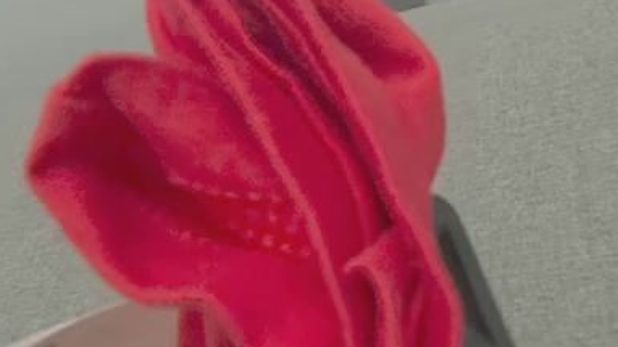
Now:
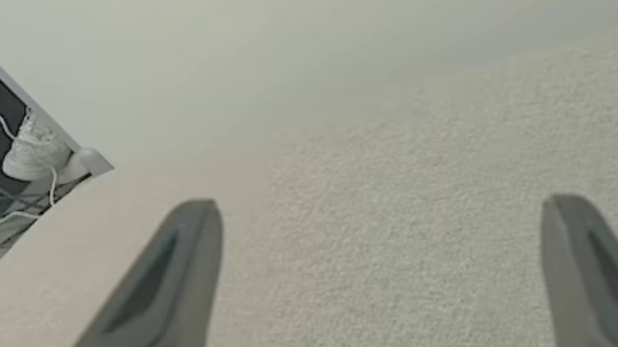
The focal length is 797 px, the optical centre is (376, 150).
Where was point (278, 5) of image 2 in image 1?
out of view
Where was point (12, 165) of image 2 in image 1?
out of view
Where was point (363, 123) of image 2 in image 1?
out of view
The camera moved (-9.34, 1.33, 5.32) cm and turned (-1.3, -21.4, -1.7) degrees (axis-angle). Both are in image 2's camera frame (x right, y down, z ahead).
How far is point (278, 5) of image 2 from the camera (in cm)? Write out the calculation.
Match in image 1: out of view, so can't triangulate
Depth by eye: about 83.3 cm
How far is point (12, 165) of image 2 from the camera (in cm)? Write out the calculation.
Match in image 1: out of view, so can't triangulate
Depth by eye: about 154.9 cm
